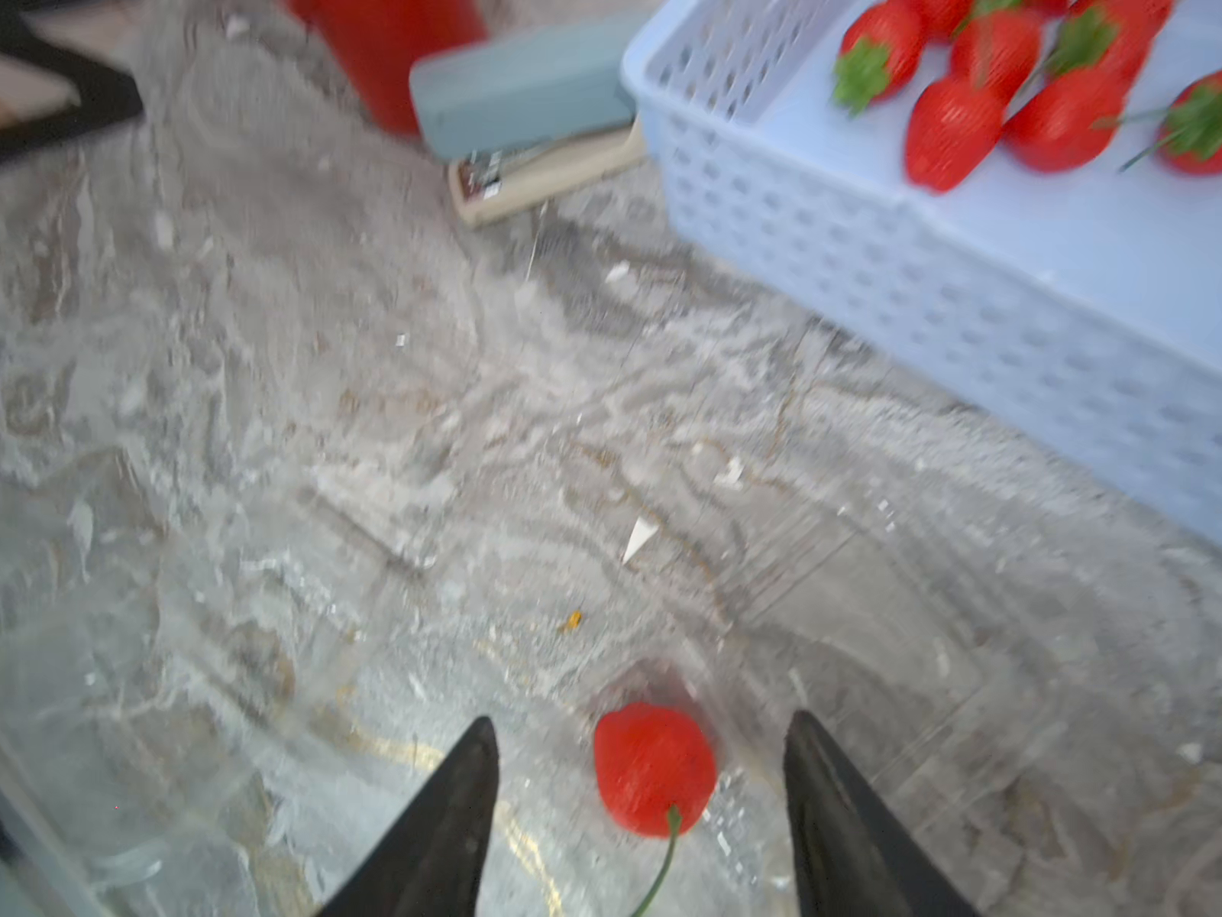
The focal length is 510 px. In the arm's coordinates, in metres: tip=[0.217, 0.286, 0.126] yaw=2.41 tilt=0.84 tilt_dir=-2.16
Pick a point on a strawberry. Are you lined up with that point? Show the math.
Strawberry: at (652, 762)
Where the gripper would land if lowered vertically: (698, 700)
Gap right in the image ≈ -0.013 m
Gap up in the image ≈ -0.016 m
Image right, in the arm's axes = (cos(yaw), sin(yaw)) = (cos(2.41), sin(2.41)) = (-0.744, 0.668)
Image up, in the arm's axes = (-sin(yaw), cos(yaw)) = (-0.668, -0.744)
Move = gap right × image right + gap up × image up = -0.013 × (-0.744, 0.668) + (-0.016) × (-0.668, -0.744) = (0.020, 0.003) m
Target = tip + move = (0.217, 0.286) + (0.020, 0.003) = (0.237, 0.289) m
Length of the move = √(0.020² + 0.003²) = 0.02022 m
Lined up (within 0.02 m)? 0.02022 ≥ 0.02, so no
